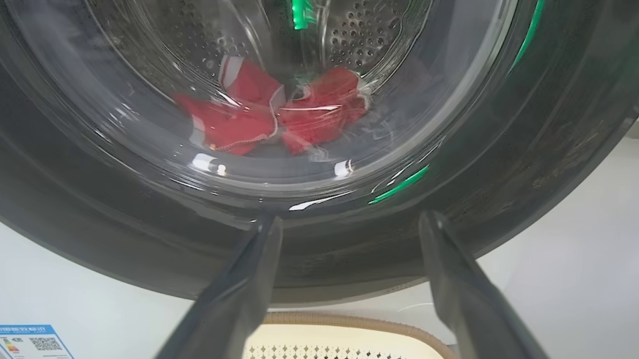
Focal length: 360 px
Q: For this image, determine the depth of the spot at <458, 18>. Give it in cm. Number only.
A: 25.8
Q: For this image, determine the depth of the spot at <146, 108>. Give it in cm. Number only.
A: 30.6
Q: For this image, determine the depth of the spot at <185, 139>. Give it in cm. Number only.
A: 31.1
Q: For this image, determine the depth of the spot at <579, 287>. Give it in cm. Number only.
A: 62.6
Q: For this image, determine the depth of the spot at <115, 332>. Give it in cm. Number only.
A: 39.8
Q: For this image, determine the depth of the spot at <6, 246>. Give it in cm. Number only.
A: 31.2
